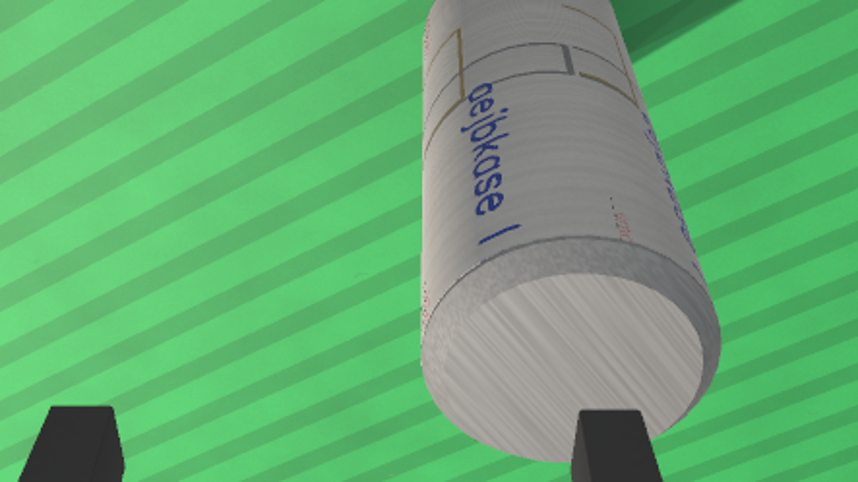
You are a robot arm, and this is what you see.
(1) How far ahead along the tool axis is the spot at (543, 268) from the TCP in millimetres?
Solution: 46
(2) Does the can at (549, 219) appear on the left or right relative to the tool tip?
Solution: right
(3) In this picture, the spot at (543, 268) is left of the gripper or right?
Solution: right
